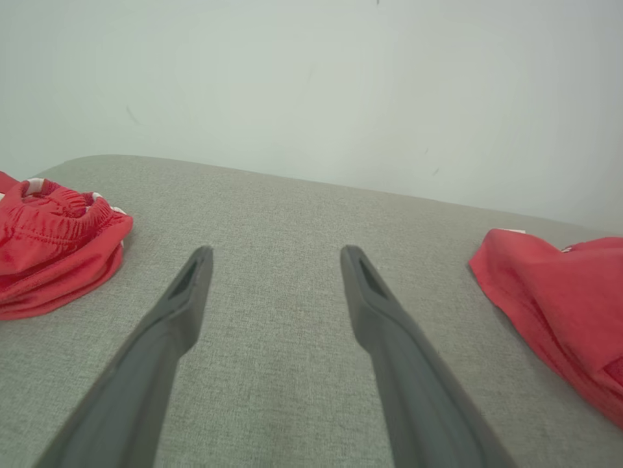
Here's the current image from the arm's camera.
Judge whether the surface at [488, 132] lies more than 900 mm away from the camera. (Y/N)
N.
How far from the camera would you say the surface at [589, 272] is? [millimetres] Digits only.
236
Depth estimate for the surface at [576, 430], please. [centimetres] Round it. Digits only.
20
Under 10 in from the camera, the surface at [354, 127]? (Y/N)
N.
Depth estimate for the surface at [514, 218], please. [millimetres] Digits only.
473
